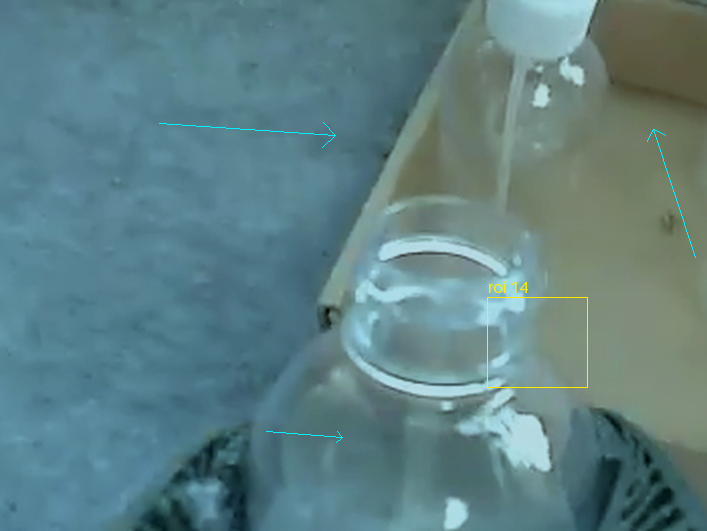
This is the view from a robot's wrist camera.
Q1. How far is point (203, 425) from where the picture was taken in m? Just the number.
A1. 0.267

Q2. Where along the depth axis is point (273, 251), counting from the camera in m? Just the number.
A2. 0.300

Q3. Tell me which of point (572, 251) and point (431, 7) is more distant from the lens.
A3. point (431, 7)

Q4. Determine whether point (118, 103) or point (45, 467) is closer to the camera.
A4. point (45, 467)

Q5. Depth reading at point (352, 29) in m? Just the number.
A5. 0.357

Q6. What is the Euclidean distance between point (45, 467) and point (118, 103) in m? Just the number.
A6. 0.137

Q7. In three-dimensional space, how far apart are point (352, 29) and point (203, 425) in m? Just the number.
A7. 0.170

